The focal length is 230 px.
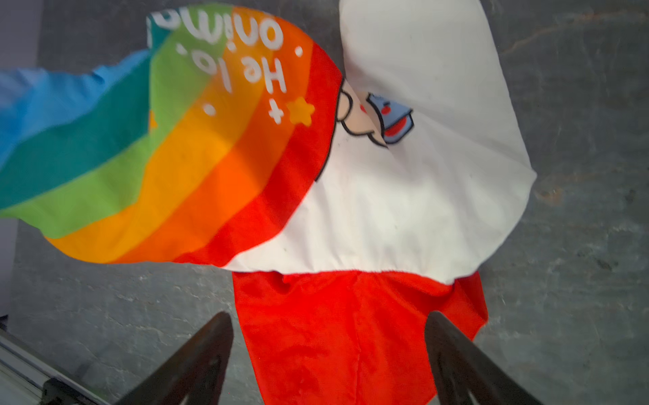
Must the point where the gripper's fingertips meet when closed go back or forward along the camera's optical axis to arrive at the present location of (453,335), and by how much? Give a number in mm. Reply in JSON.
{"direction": "back", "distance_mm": 19}

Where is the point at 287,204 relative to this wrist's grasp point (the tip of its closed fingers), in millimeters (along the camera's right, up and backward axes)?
(-35, 43, -107)

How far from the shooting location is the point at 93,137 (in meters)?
0.161

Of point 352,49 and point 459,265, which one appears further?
point 352,49

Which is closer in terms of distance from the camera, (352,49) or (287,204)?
(287,204)

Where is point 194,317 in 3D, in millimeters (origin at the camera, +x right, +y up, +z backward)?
(-182, -156, -311)

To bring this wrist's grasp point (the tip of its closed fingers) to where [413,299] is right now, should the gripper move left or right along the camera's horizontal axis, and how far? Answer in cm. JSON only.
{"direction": "right", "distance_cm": 7.1}

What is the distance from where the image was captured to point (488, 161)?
18.4cm

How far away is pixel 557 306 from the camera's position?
0.202 m

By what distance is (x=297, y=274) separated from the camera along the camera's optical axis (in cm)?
22.1

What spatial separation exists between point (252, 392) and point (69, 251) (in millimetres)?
245

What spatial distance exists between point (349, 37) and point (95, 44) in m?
0.425

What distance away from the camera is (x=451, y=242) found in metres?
0.175

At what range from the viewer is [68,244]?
0.186 metres

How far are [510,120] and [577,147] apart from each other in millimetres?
57

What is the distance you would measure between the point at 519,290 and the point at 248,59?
31.0 cm

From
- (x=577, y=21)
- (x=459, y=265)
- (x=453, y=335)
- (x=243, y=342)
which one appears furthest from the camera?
(x=243, y=342)

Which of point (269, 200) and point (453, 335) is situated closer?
point (453, 335)

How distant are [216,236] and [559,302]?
30.9cm

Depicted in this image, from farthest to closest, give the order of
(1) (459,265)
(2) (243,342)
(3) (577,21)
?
(2) (243,342) > (3) (577,21) > (1) (459,265)

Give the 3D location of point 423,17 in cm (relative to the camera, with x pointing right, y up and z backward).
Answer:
(9.7, 16.9, -23.1)

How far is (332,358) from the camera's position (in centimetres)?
23.9

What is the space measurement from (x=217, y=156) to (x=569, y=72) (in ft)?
1.015

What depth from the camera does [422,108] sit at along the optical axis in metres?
0.232

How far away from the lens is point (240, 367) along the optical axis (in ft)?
0.957

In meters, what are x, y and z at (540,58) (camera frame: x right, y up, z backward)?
(0.193, 0.116, -0.207)

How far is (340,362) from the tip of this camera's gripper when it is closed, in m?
0.182
